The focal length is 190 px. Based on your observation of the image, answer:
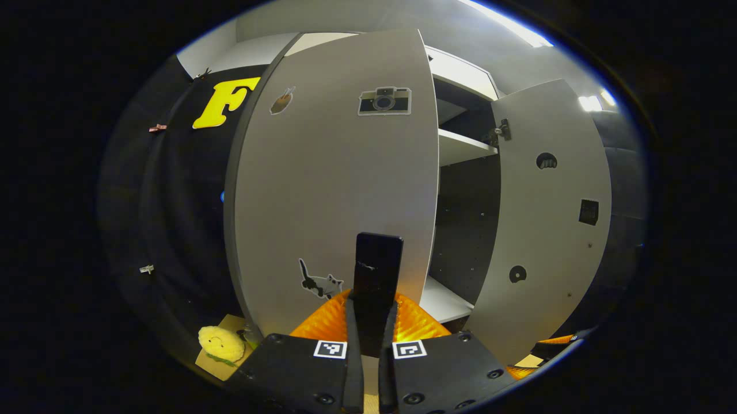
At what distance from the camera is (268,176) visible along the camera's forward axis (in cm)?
13.6

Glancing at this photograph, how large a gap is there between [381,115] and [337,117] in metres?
0.036

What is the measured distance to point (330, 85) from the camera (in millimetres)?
128

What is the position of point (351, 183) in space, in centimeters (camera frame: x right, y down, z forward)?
(-1.1, -2.1, 13.1)

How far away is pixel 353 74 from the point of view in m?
0.131

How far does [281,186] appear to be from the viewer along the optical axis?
13.5 cm

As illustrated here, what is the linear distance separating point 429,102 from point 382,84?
0.047m

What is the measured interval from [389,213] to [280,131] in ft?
0.397

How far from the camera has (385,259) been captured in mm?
105

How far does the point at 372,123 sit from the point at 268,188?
0.341 feet

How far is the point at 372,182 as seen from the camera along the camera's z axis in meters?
0.130

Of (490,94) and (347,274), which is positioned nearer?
(347,274)

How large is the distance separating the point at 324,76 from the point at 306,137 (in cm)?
8.2

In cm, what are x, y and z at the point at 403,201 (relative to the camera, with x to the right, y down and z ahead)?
(2.7, -0.7, 13.3)

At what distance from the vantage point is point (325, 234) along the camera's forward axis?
0.134 meters

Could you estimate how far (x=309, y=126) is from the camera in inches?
5.13

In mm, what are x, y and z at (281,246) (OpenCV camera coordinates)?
(-70, 35, 137)

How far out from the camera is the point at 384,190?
131 mm

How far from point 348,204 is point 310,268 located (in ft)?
0.215

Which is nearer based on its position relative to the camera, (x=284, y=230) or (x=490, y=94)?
(x=284, y=230)
